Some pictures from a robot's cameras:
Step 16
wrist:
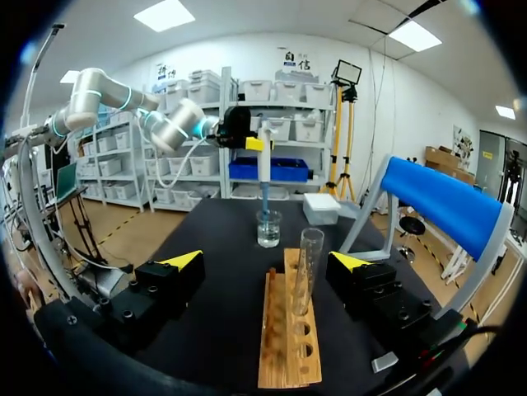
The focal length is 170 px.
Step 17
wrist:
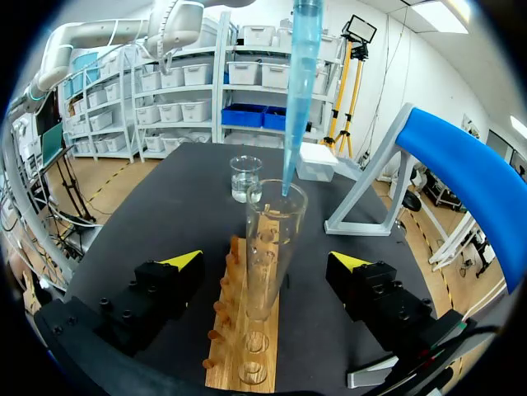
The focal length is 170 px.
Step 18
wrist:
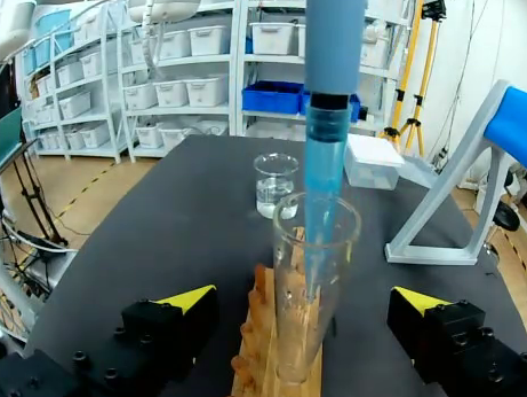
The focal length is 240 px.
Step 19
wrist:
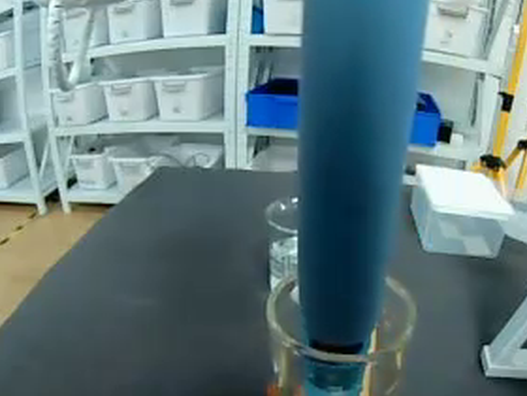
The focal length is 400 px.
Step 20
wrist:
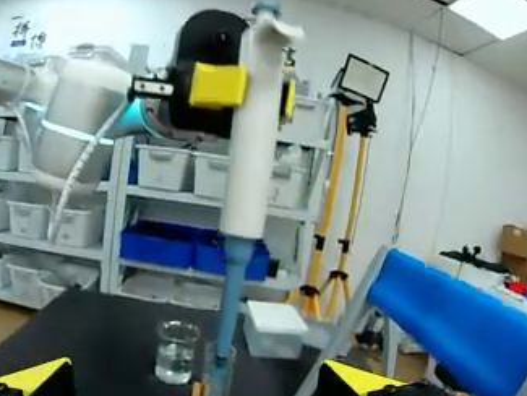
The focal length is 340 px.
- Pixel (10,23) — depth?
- around 2.11 m
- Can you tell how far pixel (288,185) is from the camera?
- around 1.88 m
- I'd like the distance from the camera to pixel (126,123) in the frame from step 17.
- around 1.63 m
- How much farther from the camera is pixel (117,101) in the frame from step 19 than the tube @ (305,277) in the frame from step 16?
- 1.83 m
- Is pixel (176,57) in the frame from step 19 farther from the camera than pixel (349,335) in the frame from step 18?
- yes
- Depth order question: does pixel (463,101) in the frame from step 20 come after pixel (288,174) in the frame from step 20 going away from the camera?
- yes
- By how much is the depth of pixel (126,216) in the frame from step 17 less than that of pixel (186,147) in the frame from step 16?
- 2.00 m
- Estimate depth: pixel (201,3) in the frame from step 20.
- around 2.35 m
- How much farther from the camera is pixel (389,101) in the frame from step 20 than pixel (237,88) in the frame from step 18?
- 0.89 m
